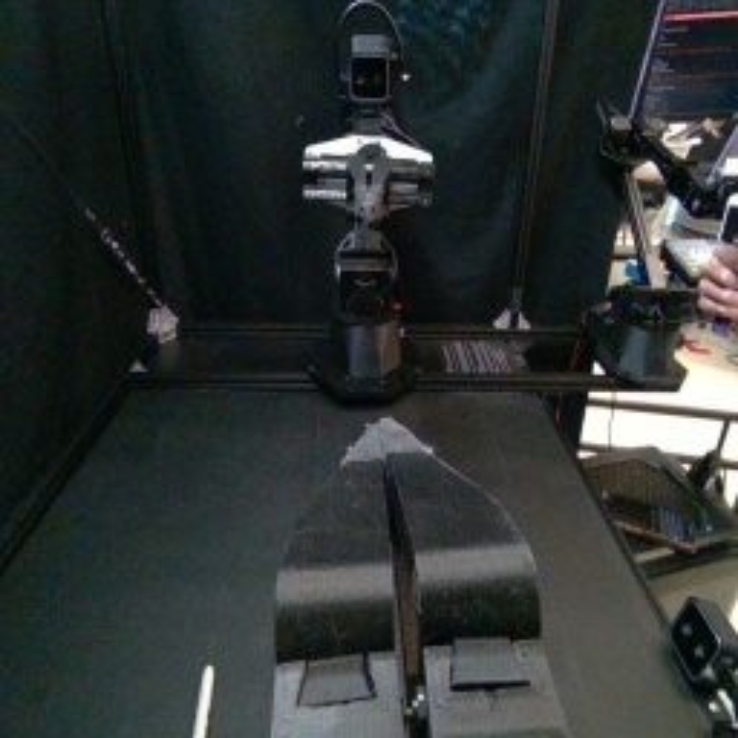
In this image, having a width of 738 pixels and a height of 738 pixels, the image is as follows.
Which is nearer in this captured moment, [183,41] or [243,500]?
[243,500]

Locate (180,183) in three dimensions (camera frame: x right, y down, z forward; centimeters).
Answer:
(-38.9, -29.6, 92.7)

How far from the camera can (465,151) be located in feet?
3.040

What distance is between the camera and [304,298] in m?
1.016

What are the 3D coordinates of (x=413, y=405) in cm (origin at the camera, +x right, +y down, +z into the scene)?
(7.9, 4.0, 79.3)

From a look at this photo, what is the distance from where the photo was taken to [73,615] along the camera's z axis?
48.9cm

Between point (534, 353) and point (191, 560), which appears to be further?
point (534, 353)

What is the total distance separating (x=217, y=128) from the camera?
2.934ft

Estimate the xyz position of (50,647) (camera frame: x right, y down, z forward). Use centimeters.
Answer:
(-33.0, 21.2, 46.2)

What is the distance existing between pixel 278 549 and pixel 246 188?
60.3 cm

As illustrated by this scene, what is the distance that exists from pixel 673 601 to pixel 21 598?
0.980m

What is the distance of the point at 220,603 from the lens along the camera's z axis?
50.2 cm

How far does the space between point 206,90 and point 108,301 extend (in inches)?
14.04

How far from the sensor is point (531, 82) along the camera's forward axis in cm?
88.6

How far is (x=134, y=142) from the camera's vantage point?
857 millimetres

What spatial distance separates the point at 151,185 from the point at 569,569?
902 mm

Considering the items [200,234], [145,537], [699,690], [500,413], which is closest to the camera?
[699,690]

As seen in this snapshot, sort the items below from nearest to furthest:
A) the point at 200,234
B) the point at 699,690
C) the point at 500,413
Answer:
the point at 699,690, the point at 500,413, the point at 200,234

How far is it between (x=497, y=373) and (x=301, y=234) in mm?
461

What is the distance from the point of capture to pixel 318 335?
38.30 inches

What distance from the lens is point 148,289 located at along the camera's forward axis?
3.040 feet

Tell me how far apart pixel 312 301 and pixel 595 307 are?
62.1 centimetres

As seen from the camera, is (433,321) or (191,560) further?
(433,321)
